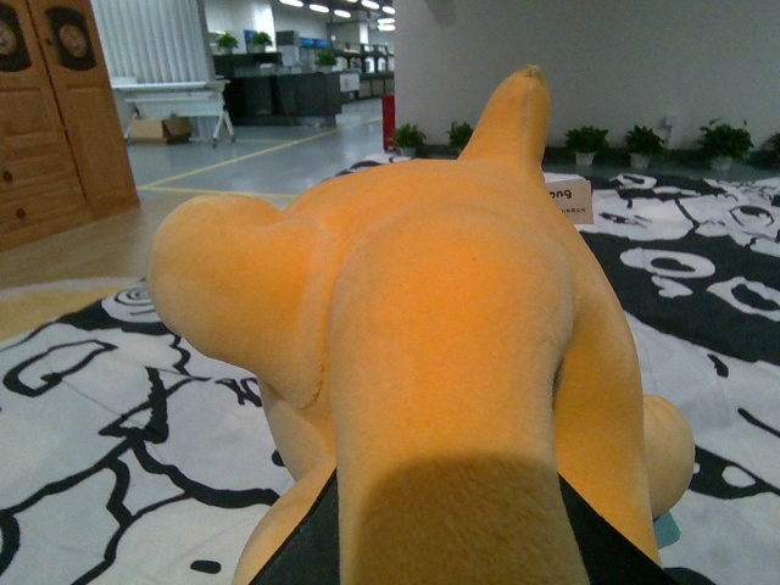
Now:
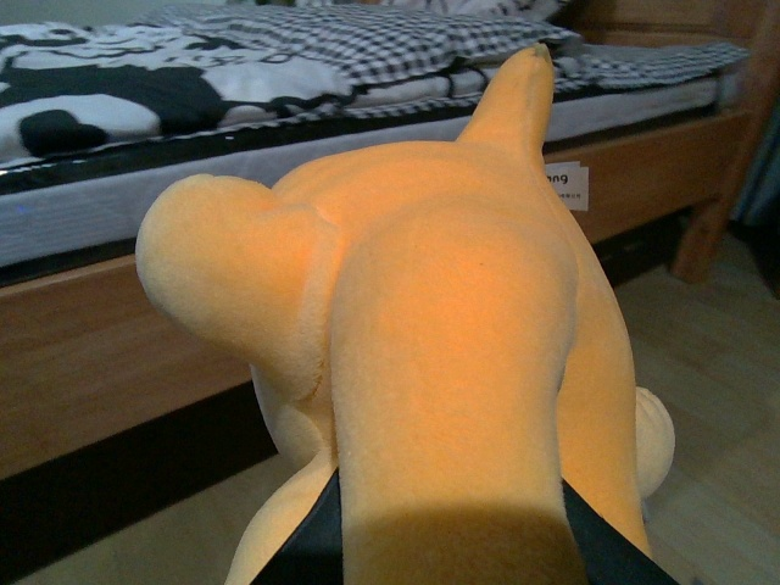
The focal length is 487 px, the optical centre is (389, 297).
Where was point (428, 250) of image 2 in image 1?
moved
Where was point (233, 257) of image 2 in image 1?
moved
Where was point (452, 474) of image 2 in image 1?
moved
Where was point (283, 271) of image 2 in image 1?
moved
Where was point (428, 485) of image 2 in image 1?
moved
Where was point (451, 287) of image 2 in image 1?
moved
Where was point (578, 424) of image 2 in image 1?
moved
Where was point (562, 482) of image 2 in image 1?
on the gripper
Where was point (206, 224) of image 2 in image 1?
moved
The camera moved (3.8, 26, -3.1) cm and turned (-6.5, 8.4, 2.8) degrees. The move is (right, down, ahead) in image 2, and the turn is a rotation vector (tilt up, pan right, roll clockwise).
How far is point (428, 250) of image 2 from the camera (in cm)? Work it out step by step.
In image 1: it moved, so can't triangulate
Estimated depth ~ 7.5 cm
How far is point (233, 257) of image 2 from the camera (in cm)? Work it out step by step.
In image 1: it moved, so can't triangulate
Estimated depth ~ 9.5 cm
